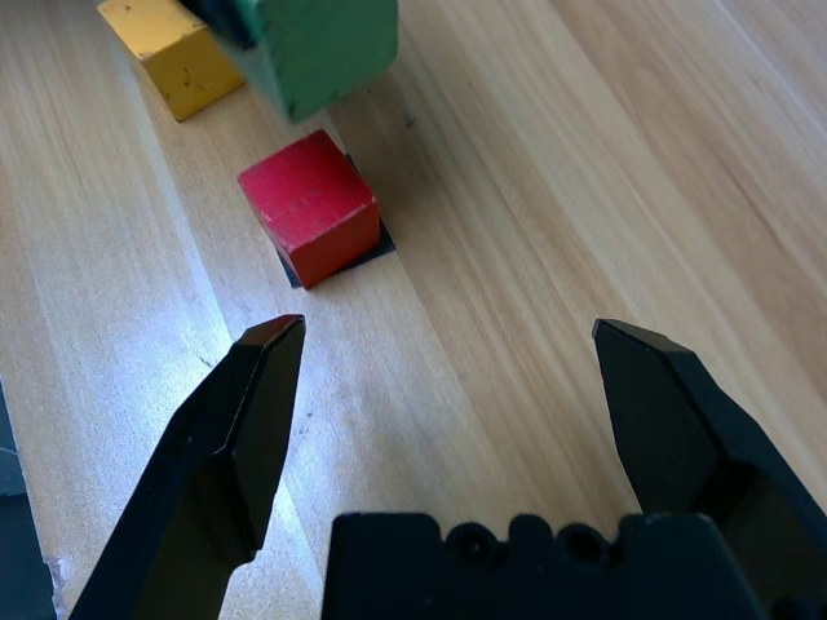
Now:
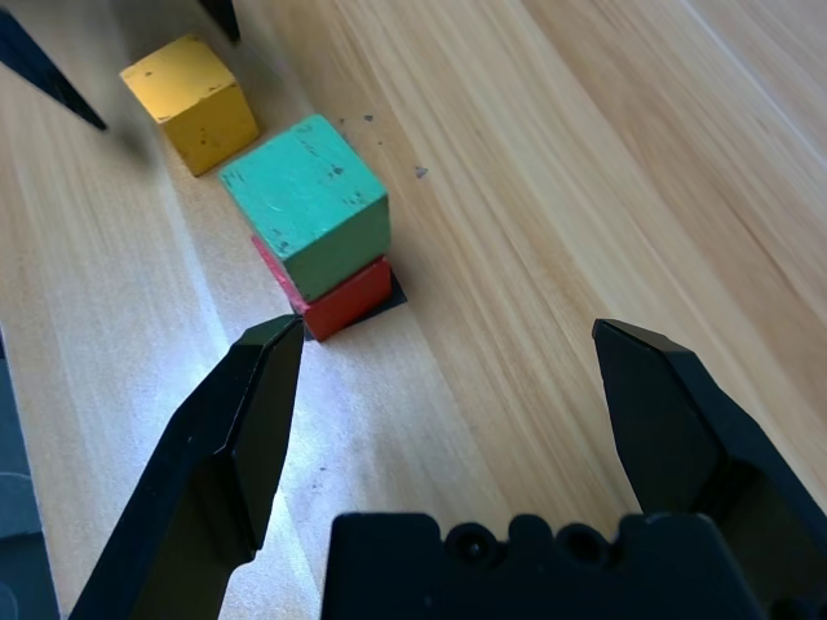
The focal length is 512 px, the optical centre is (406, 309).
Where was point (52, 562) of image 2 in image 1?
[33, 506]
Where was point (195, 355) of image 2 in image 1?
[179, 302]
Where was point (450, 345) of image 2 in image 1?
[439, 293]
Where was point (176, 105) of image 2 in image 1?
[157, 40]
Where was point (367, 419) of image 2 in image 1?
[355, 365]
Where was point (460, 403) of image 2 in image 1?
[449, 350]
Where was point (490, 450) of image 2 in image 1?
[478, 396]
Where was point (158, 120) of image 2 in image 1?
[138, 56]
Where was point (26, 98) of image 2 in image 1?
out of view
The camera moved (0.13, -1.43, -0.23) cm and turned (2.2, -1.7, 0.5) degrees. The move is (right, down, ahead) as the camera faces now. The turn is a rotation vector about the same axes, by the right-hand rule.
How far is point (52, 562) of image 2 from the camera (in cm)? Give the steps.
Match in image 1: (33, 506)
Lens distortion: small
Without the rotation = (33, 506) rotated by (-2.2, 1.7, -0.5) degrees = (52, 528)
Parallax in y = 528 - 562 = -34 px
Pixels from centre = 528 - 309 = 219 px
Depth = (focal length · move down - pixels from centre · move ahead) / parallax = (512 · (-1.43) - 219 · (-0.23)) / (-34) = (-732.16 - (-50.37)) / (-34) = -681.79 / (-34) = 20.1 cm
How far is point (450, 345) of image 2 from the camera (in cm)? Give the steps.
Match in image 1: (439, 293)
Lens distortion: small
Without the rotation = (439, 293) rotated by (-2.2, 1.7, -0.5) degrees = (454, 312)
Parallax in y = 312 - 345 = -33 px
Pixels from centre = 312 - 309 = 3 px
Depth = (focal length · move down - pixels from centre · move ahead) / parallax = (512 · (-1.43) - 3 · (-0.23)) / (-33) = (-732.16 - (-0.69)) / (-33) = -731.47 / (-33) = 22.2 cm
